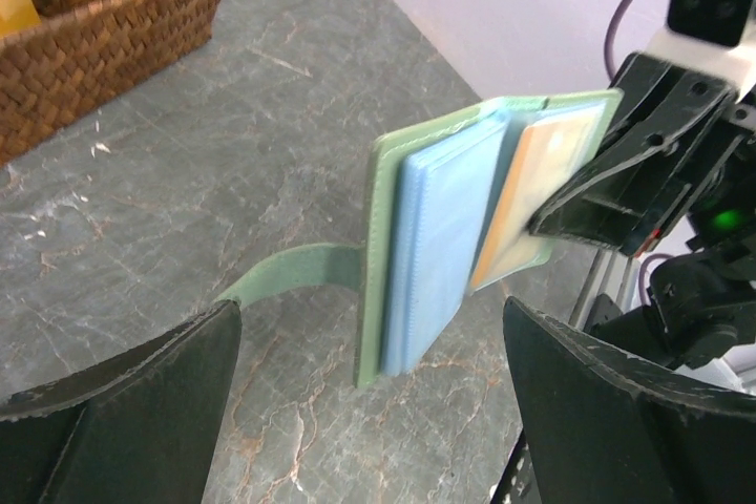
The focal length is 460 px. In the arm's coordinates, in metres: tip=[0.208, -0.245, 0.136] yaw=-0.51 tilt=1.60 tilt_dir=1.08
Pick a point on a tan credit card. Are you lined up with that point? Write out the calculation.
Tan credit card: at (557, 139)
Where the gripper would land, going straight down: (360, 319)
Offset right in the picture ≈ 0.063 m
Offset up in the picture ≈ 0.081 m
Picture right, in the arm's axes = (cos(yaw), sin(yaw)) = (cos(-0.51), sin(-0.51)) = (0.873, -0.488)
Picture up, in the arm's axes = (-sin(yaw), cos(yaw)) = (0.488, 0.873)
Move = offset right × picture right + offset up × picture up = 0.063 × (0.873, -0.488) + 0.081 × (0.488, 0.873) = (0.095, 0.040) m
Goal = tip + move = (0.208, -0.245) + (0.095, 0.040) = (0.303, -0.205) m
Distance to move = √(0.095² + 0.040²) = 0.103 m
Lined up (within 0.02 m)? 0.103 ≥ 0.02, so no
